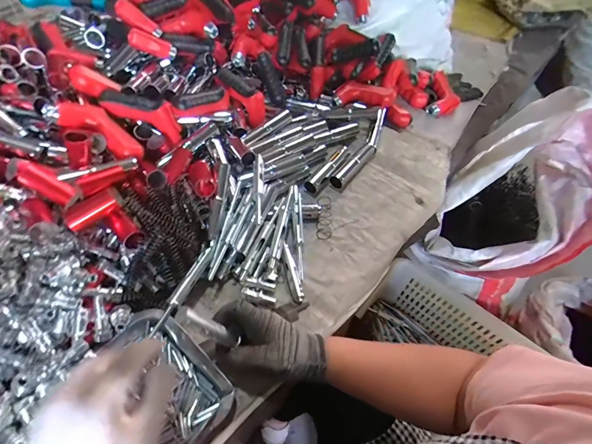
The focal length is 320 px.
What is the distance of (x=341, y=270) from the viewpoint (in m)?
0.50

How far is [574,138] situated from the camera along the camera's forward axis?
648 mm

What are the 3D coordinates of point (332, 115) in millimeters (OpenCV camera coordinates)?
(80, -231, 700)

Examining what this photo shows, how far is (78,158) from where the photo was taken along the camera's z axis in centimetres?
46.5

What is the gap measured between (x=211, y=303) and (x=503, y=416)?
357 mm

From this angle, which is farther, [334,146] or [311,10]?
[311,10]

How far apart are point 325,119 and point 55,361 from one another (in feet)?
2.01

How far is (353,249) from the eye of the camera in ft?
1.72

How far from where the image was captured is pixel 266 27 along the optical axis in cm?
71.1

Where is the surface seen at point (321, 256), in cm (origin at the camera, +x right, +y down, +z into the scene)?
(4.1, 5.5, 51.6)

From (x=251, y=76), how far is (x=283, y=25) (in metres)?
0.13

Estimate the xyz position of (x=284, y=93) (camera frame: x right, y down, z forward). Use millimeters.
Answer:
(-25, -286, 718)

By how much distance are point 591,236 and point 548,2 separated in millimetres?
766

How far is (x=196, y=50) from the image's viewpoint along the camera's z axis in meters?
0.66

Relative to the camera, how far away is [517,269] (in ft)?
2.16

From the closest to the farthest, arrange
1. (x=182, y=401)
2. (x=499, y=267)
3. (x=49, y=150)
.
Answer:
(x=182, y=401) < (x=49, y=150) < (x=499, y=267)

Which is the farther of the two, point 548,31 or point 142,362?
point 548,31

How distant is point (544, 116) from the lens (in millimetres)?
601

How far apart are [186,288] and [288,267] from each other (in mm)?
148

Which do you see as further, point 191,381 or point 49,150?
point 49,150

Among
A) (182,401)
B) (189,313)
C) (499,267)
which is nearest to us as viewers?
(189,313)

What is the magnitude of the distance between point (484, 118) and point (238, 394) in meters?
0.83

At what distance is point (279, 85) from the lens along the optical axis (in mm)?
720
